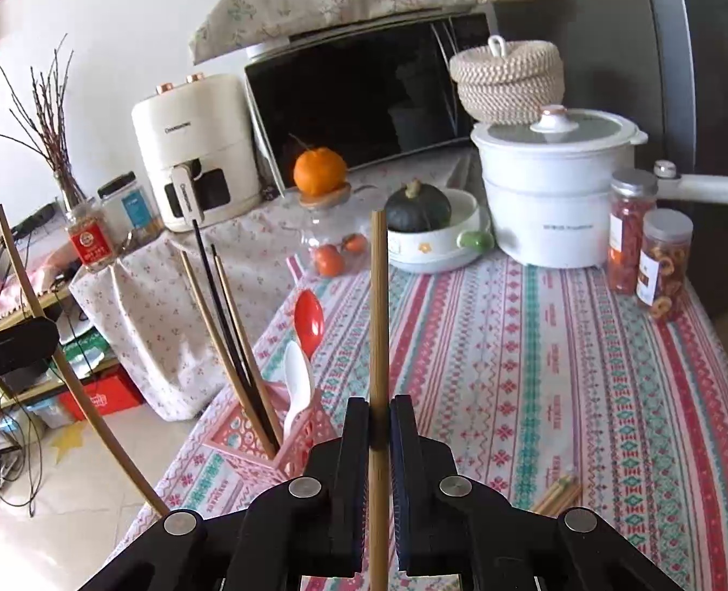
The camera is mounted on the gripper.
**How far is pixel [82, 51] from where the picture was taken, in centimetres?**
about 70.4 cm

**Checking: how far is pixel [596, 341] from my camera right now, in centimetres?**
about 38.8 cm

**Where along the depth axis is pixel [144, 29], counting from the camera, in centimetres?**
about 72.9 cm

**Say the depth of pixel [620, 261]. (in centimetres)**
about 41.1 cm

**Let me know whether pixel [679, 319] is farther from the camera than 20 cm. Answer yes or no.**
yes

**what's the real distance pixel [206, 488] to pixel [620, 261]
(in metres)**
about 0.536 m

